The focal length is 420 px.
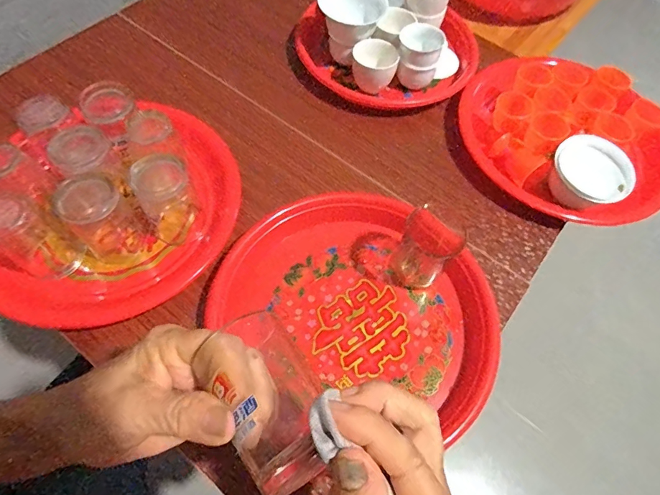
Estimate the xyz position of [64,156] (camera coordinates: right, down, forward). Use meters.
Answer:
(-0.242, -0.083, 0.392)

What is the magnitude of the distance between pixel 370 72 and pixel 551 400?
3.040ft

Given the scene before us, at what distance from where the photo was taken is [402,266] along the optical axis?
0.434m

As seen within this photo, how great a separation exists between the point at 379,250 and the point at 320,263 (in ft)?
0.212

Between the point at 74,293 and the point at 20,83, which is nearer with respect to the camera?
the point at 74,293

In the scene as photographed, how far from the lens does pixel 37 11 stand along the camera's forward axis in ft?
2.307

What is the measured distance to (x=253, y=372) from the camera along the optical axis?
8.87 inches

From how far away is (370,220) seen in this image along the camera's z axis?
448mm

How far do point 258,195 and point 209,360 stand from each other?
0.310 meters

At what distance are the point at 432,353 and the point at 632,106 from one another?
1.250ft

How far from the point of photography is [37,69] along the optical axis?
55.5 cm

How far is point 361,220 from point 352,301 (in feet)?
0.289

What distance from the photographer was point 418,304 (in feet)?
1.365

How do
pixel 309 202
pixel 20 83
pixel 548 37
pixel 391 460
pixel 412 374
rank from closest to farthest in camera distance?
1. pixel 391 460
2. pixel 412 374
3. pixel 309 202
4. pixel 20 83
5. pixel 548 37

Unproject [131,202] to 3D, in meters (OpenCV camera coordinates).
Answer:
(-0.206, -0.046, 0.445)

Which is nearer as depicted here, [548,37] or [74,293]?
[74,293]

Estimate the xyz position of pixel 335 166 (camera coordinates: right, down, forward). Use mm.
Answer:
(7, -97, 508)

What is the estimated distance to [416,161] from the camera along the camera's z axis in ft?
1.706

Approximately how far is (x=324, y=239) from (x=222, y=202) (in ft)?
0.373

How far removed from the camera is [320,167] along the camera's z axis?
1.674ft

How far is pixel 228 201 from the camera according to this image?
44.1cm

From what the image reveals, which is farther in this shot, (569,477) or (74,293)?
(569,477)

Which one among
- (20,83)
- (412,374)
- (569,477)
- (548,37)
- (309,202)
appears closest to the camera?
(412,374)
